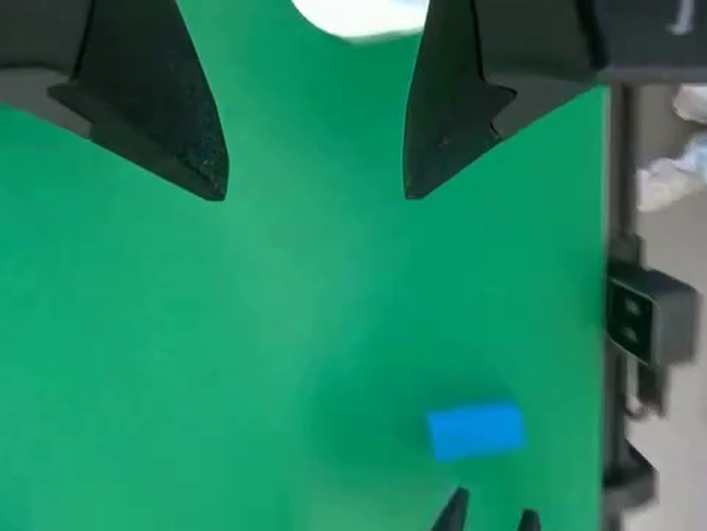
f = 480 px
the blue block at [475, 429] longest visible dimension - 0.059 m
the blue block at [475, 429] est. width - 0.034 m
